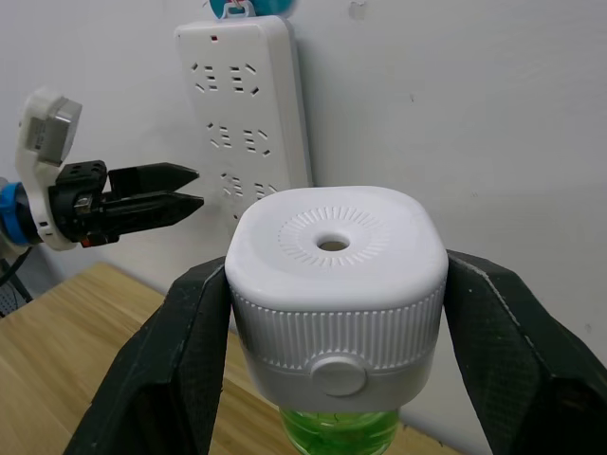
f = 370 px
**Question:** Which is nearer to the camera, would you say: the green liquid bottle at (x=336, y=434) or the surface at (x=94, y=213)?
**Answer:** The green liquid bottle at (x=336, y=434).

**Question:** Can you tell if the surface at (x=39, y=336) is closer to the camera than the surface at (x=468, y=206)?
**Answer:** No.

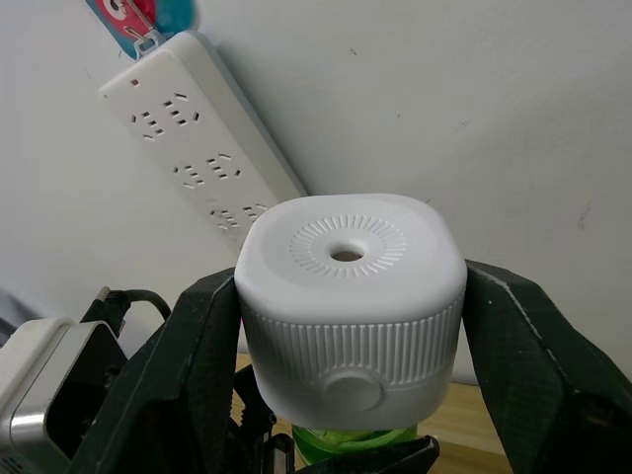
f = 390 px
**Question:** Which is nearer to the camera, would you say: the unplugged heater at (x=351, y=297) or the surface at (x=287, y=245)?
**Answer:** The unplugged heater at (x=351, y=297).

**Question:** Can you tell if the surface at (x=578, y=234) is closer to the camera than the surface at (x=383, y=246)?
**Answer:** No.

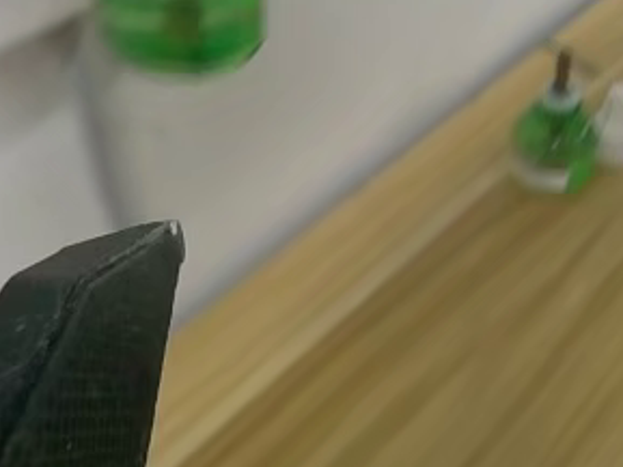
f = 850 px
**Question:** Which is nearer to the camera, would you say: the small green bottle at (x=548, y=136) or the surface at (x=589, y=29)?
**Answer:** The small green bottle at (x=548, y=136).

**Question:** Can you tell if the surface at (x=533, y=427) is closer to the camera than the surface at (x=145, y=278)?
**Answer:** No.

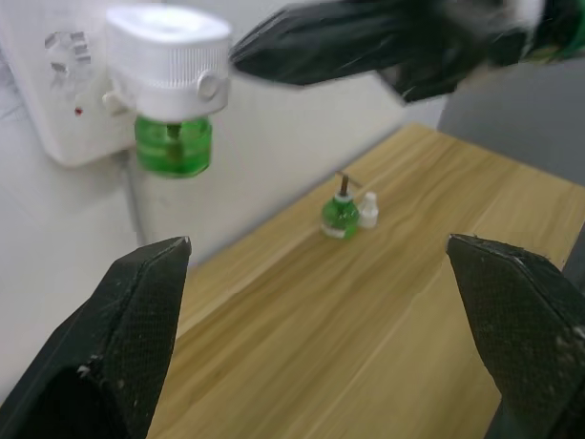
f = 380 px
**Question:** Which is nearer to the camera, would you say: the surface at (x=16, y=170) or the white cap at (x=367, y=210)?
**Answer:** The surface at (x=16, y=170).

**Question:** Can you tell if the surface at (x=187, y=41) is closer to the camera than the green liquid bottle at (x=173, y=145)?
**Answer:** Yes.

